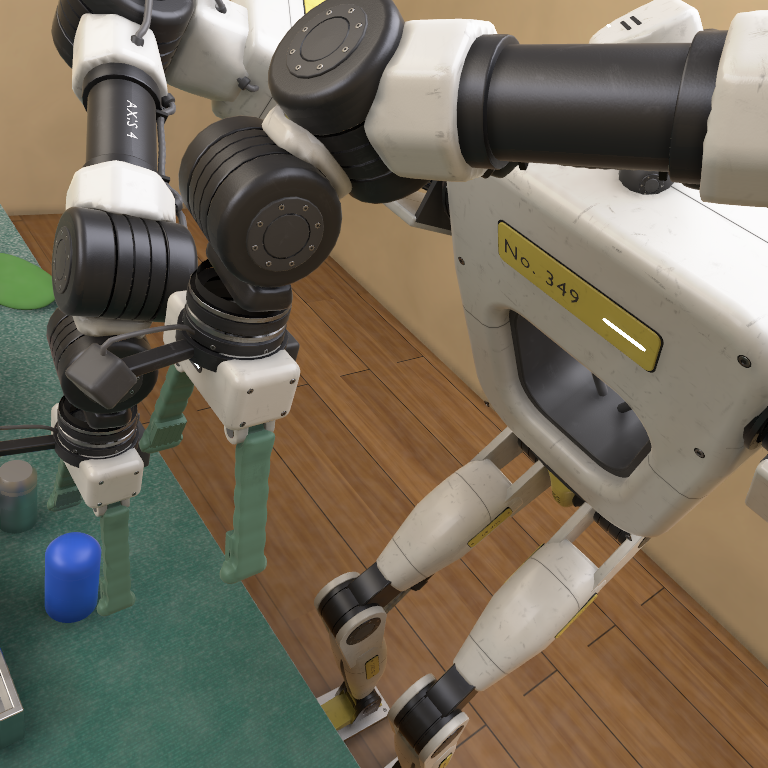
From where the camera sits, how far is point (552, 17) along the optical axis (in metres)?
2.119

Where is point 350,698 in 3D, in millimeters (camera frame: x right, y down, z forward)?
(-72, 675, 1488)

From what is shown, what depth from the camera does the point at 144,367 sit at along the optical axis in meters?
0.393

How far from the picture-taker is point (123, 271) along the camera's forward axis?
47.8cm

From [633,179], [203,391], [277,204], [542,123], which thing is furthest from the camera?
[633,179]

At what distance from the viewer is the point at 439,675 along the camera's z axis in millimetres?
1685

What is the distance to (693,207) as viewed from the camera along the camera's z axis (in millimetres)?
592

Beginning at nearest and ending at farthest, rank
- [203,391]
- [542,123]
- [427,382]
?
[542,123] < [203,391] < [427,382]

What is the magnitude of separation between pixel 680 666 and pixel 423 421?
1.078 metres

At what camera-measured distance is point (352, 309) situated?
2888 millimetres

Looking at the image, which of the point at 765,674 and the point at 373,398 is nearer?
the point at 765,674

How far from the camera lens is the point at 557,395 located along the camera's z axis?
0.987 m

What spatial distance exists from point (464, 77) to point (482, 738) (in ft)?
5.253

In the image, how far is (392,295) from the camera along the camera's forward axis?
2.925m

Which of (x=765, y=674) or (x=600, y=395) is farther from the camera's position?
(x=765, y=674)

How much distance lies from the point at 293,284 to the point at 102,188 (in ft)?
7.972

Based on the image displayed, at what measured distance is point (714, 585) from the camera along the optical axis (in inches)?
82.18

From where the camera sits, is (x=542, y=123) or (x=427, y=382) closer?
(x=542, y=123)

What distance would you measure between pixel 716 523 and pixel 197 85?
192.7cm

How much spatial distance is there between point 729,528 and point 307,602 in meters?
1.236

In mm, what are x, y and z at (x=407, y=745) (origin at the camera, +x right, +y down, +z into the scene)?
(38, 586, 1123)

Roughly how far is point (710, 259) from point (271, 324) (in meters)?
0.367

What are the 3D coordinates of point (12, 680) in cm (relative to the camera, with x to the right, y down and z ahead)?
(-34.7, 27.7, 64.7)
